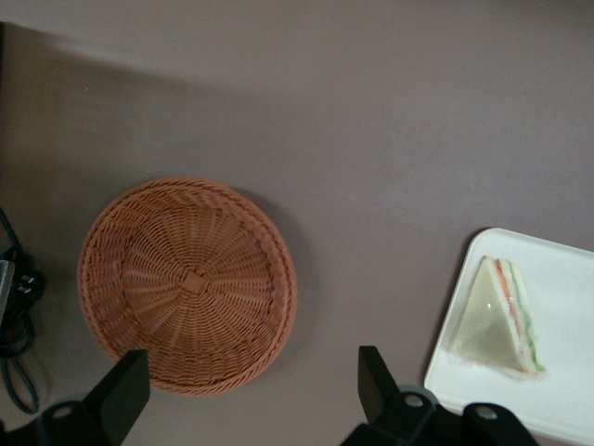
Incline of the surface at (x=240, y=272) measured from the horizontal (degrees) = 2
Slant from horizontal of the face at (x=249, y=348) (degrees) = 58
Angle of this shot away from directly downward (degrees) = 8
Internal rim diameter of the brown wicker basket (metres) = 0.272
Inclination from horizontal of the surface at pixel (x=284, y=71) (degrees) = 0
